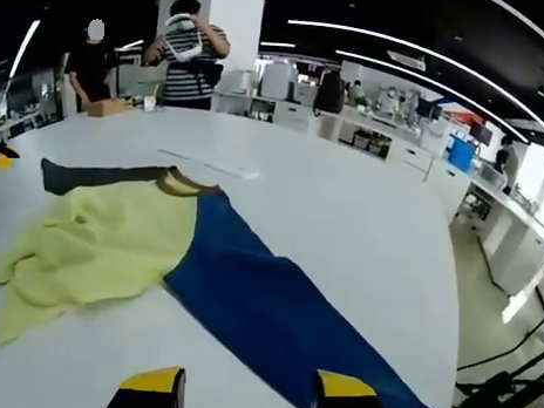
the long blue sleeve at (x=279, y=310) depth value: 23 centimeters.
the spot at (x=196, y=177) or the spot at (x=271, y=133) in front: The spot at (x=196, y=177).
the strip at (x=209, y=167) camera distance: 54 centimeters.
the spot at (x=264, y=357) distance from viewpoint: 18 centimeters.
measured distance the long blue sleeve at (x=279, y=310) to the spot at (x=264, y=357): 5 centimeters.
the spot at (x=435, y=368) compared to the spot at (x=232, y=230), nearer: The spot at (x=435, y=368).
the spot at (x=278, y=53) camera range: 545 centimeters.
